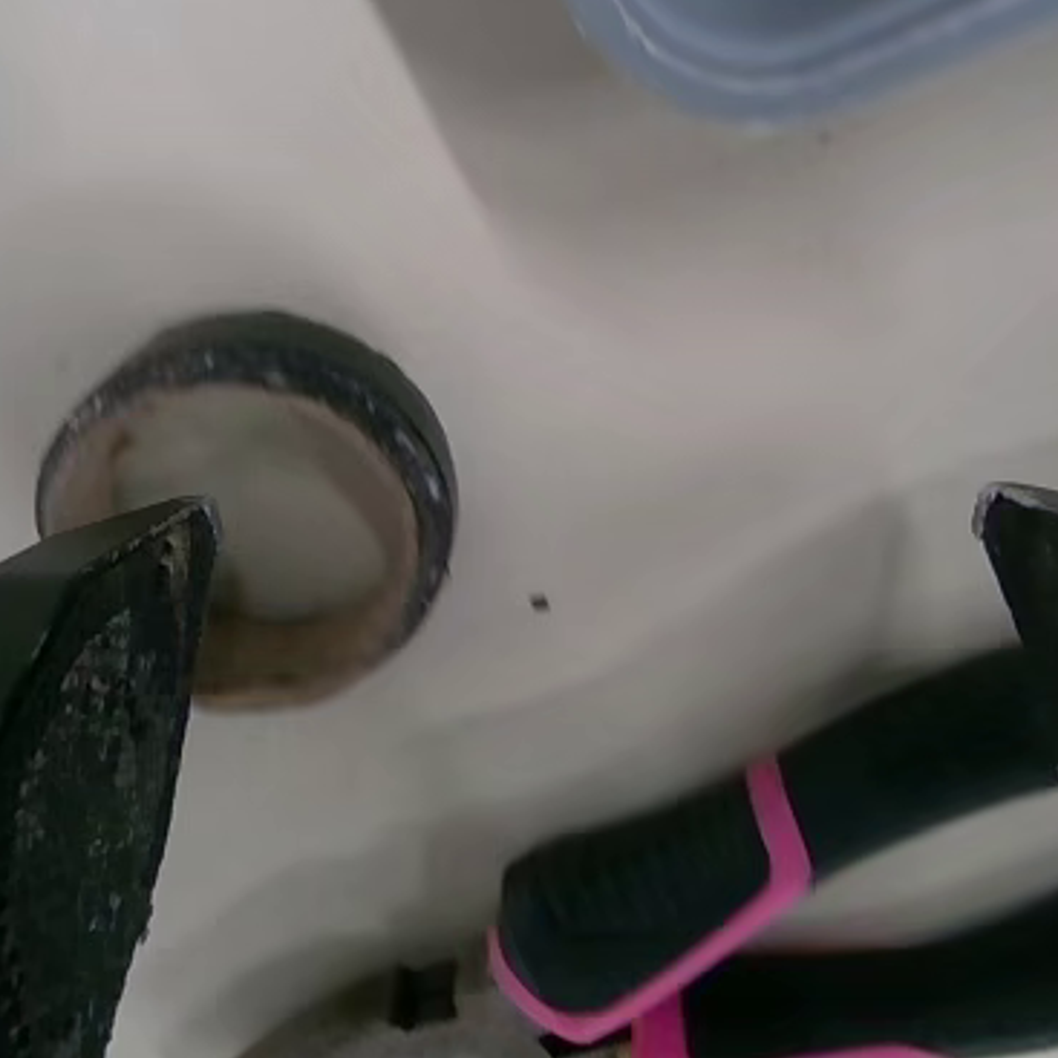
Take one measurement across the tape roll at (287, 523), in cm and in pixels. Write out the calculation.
True size: about 3.7 cm
Opposite edges: (129, 357), (403, 646)
Size in the image = sqrt((403 - 129)^2 + (646 - 357)^2) = 398 px
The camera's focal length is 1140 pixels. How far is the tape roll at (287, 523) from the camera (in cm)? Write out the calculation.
Depth = focal length * true size / size in the image = 1140 * 3.7 / 398 = 10.6 cm
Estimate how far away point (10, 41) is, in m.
0.094
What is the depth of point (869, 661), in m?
0.120
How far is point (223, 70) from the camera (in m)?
0.095
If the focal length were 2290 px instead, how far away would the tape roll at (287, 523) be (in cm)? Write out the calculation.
Depth = focal length * true size / size in the image = 2290 * 3.7 / 398 = 21.3 cm
